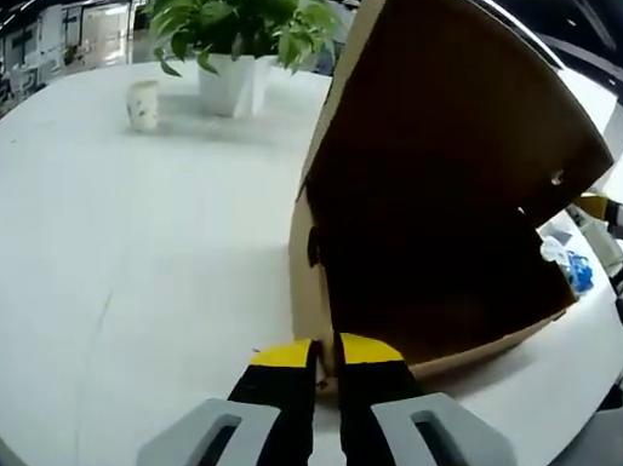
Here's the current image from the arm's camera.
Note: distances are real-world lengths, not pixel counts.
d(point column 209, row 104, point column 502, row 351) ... 61.0 centimeters
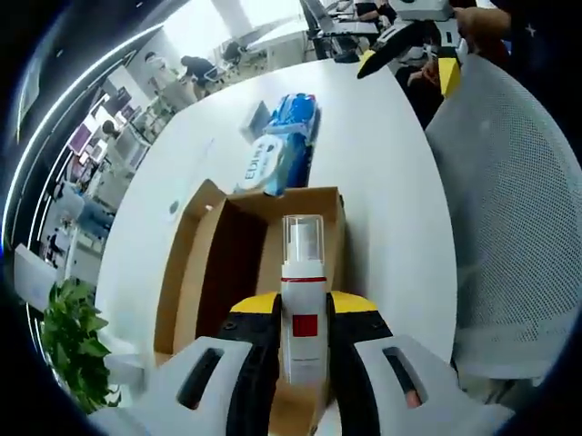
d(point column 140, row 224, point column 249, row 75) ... 346.8 centimeters
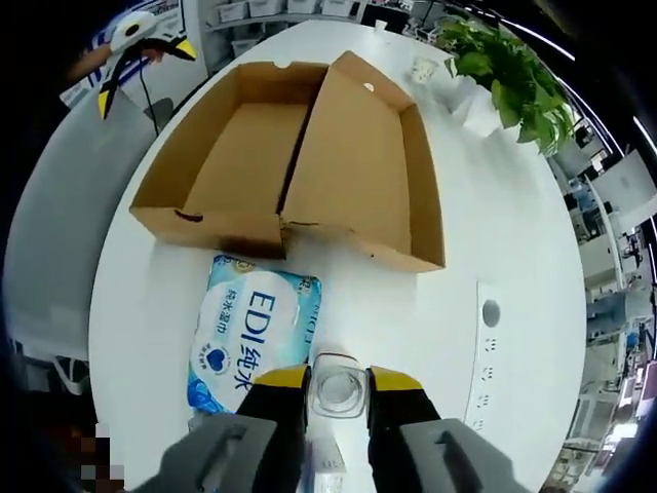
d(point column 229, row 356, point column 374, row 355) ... 14.4 centimeters
